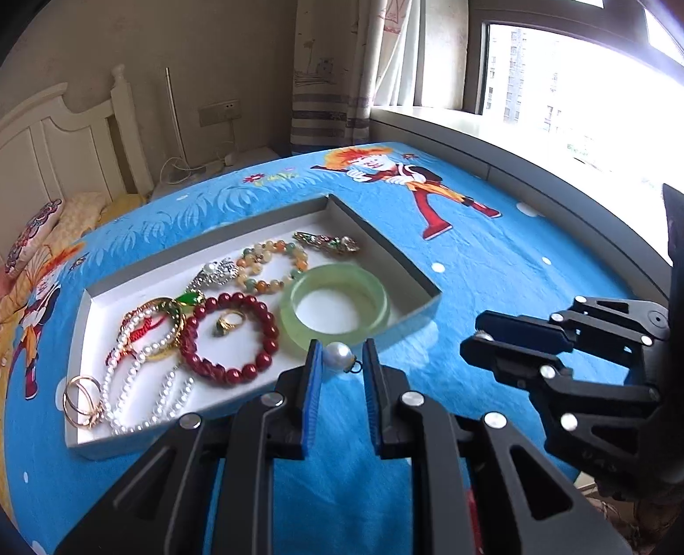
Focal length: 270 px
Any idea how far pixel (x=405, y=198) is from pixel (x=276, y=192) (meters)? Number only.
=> 0.178
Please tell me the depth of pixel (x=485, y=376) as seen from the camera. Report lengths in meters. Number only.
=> 0.161
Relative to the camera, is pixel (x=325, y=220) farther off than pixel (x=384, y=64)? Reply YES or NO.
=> NO.
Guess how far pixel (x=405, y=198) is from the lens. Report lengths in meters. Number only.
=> 0.342
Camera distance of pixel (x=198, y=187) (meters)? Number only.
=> 0.404
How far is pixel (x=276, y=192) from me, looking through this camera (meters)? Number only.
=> 0.363
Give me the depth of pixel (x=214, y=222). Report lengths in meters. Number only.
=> 0.312
